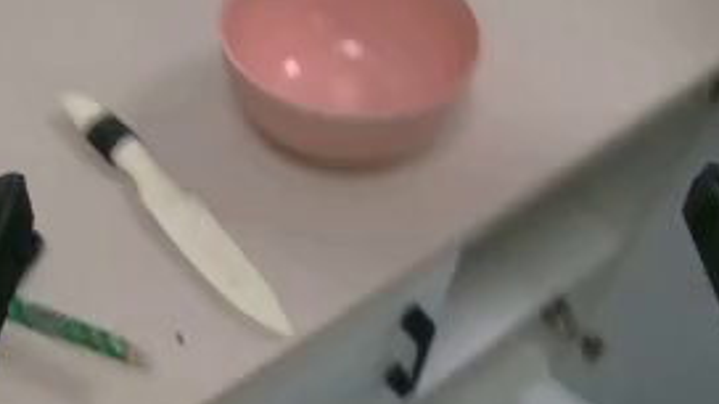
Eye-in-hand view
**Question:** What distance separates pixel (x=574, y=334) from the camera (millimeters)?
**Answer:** approx. 1120 mm

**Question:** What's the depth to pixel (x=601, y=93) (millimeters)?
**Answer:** approx. 578 mm

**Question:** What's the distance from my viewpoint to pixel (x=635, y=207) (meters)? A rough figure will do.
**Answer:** approx. 0.95 m

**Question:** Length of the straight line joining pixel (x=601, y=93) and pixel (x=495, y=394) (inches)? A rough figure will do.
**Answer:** approx. 25 in

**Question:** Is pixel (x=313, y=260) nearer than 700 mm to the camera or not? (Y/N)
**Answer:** Y

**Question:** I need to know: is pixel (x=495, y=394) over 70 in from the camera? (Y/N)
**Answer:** N

